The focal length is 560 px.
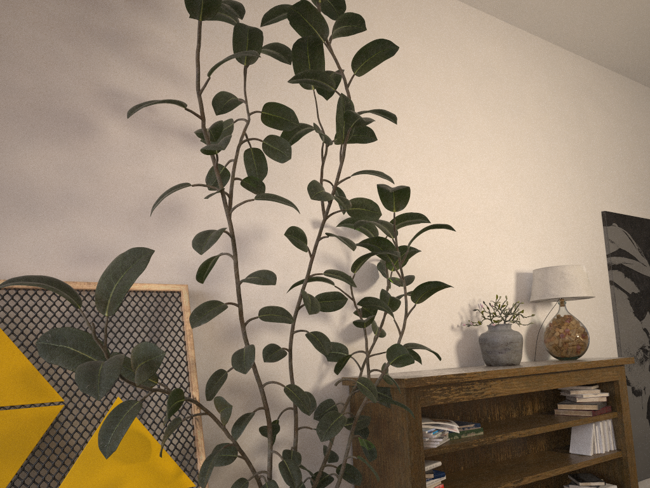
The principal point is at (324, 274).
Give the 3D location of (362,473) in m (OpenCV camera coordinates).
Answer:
(0.18, 0.94, 2.66)

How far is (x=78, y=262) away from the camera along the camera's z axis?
214 centimetres

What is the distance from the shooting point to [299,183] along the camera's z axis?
9.13ft

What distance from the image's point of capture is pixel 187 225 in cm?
242

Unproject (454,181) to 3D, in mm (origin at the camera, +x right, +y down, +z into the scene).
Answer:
(792, -573, 3446)

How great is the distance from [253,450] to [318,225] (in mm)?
1110

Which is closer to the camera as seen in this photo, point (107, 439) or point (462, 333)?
point (107, 439)

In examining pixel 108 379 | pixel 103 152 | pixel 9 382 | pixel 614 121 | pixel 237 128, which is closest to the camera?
pixel 108 379

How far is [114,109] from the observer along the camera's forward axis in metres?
2.30

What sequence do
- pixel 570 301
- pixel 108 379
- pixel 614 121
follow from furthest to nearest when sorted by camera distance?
1. pixel 614 121
2. pixel 570 301
3. pixel 108 379

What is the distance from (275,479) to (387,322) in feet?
3.25

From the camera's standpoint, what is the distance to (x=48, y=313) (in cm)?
206

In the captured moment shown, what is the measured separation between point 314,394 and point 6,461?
131cm

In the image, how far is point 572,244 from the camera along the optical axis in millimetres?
4093

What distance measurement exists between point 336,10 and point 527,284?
7.14 feet

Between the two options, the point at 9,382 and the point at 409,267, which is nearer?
the point at 9,382

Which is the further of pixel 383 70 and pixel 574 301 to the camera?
pixel 574 301

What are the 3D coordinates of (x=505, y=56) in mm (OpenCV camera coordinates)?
(1264, -1525, 3935)

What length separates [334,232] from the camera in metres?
2.86

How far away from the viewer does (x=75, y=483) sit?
1842 millimetres

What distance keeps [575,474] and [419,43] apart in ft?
9.18

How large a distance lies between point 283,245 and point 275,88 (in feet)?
2.59

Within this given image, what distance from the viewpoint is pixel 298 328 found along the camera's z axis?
2.67 metres
